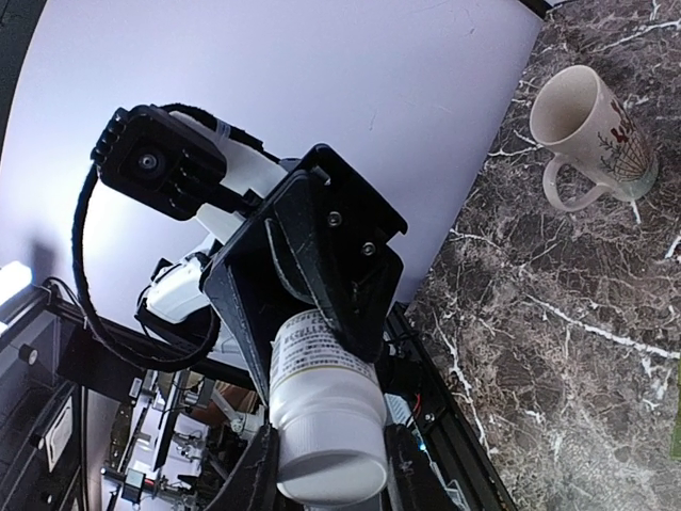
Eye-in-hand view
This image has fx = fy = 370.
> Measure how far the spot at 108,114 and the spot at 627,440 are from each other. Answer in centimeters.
87.4 centimeters.
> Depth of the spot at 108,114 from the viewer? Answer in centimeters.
55.1 centimeters.
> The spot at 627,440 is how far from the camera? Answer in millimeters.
229 millimeters.
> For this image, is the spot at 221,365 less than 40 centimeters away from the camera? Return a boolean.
False
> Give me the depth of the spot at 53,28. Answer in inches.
18.2 inches.
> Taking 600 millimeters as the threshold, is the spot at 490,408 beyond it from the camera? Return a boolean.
False
